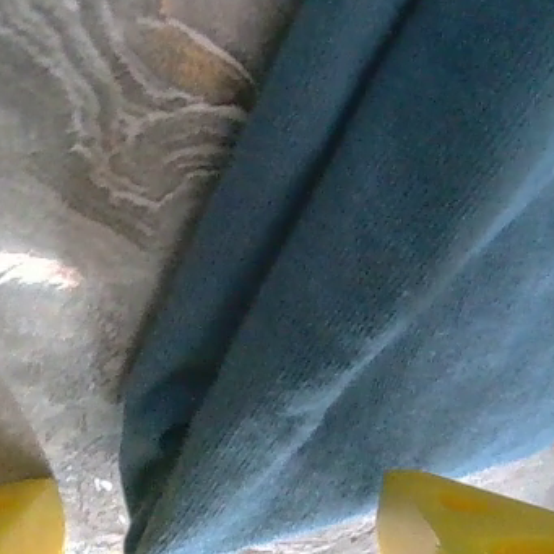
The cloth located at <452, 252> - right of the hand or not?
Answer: yes
